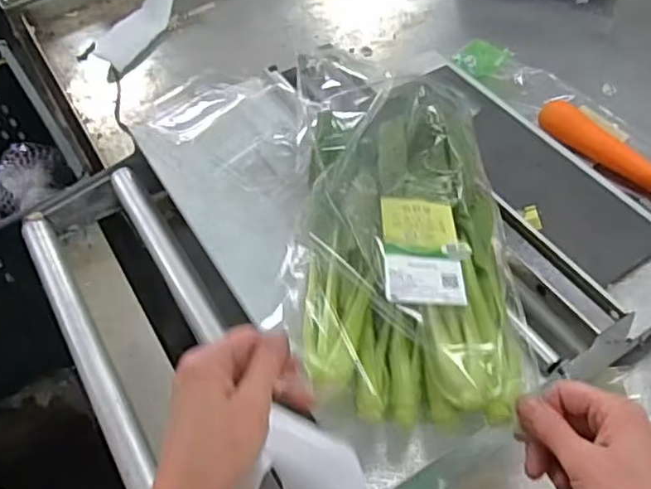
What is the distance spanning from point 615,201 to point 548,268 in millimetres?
178

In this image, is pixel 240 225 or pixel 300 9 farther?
pixel 300 9

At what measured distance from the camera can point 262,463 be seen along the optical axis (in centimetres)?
40.8

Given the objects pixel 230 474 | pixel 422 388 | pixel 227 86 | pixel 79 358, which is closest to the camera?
pixel 230 474

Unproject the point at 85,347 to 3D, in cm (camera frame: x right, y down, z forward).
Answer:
(-21.7, 9.2, 60.9)

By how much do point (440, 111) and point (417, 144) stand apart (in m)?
0.065

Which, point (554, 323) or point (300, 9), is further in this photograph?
point (300, 9)

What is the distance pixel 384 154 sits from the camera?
1.945ft

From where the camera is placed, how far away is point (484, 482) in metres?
0.564

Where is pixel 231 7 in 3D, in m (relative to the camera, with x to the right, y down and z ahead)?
(-0.152, -0.383, 1.030)

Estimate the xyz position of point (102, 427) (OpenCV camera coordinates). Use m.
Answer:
(-0.187, 0.151, 0.569)

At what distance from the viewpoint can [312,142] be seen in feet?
2.014

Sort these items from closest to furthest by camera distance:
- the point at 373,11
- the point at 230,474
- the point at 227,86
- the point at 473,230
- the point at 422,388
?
the point at 230,474, the point at 422,388, the point at 473,230, the point at 227,86, the point at 373,11

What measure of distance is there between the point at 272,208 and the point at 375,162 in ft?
0.378

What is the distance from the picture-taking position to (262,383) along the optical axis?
0.416 m

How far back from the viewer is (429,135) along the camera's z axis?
61.4cm

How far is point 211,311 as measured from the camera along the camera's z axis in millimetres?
609

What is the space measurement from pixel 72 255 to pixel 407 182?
37.4cm

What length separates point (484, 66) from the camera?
0.892m

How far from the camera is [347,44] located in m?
0.962

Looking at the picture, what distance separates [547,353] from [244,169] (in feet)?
1.098

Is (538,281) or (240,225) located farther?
(240,225)

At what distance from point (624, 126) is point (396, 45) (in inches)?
13.31
